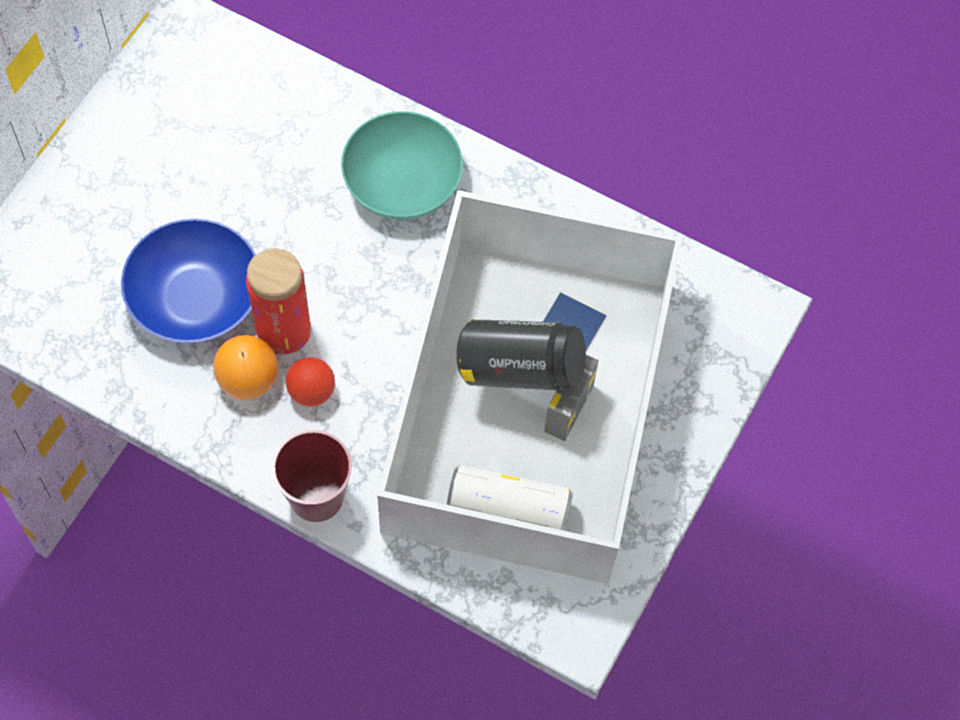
Find the depth of the spot at pixel [570, 209]. Round it. Say it as you would aloud.
Answer: Seven feet.
If I'm looking through this camera, how far away is the jar near [279, 300]? Round it. Say it as you would aloud.
Answer: Seven feet.
does the bowl near [401, 164] sit further than 15 feet away from the lens
Reply YES or NO.
Answer: NO.
Camera-to-ball near [310, 381] range? Round it. Say it as you would aloud.
Answer: Seven feet.
Is the spot at pixel [282, 535] nearer the camera than the spot at pixel [495, 417] is? Reply YES or NO.
Answer: NO.
Estimate the distance from the camera to the spot at pixel [455, 505]. Round it. Say it as you would aloud.
Answer: Seven feet.
Where along the depth axis is the spot at pixel [857, 483], counting from the camera? Round it. Say it as you would aloud.
Answer: Ten feet.
